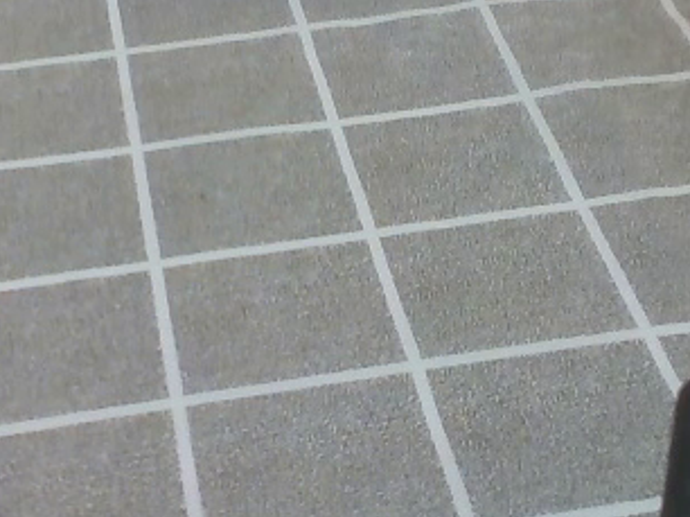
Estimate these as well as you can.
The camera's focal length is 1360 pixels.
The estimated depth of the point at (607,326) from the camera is 28.6 centimeters.
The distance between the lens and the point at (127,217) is 30.7 centimeters.
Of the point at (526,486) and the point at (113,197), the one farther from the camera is the point at (113,197).
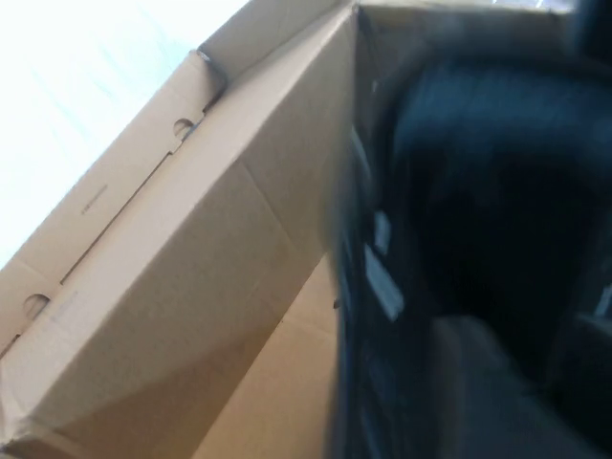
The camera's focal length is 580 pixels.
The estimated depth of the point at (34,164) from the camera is 44.0 centimeters.
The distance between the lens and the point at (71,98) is 44.6 centimeters.
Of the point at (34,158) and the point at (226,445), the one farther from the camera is the point at (34,158).
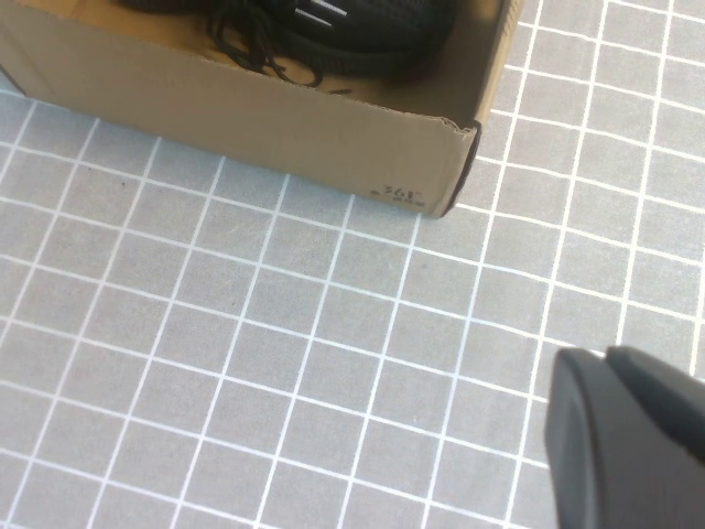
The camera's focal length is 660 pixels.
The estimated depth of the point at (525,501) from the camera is 40.2 centimeters.
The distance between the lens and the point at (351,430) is 41.5 centimeters.
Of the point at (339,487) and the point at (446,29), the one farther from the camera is the point at (446,29).
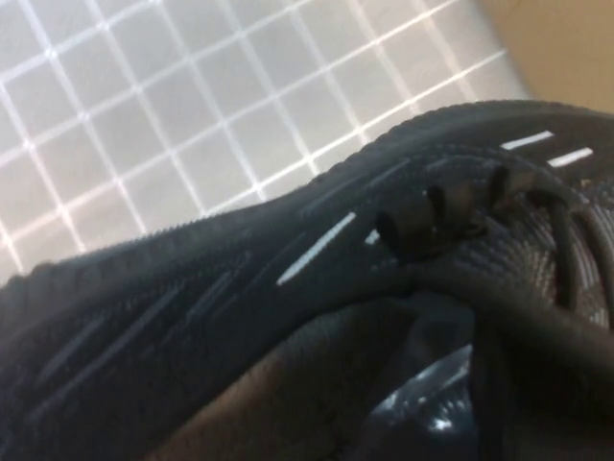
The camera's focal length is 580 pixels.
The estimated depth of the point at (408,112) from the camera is 39.3 centimeters.
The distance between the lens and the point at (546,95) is 35.4 centimeters.
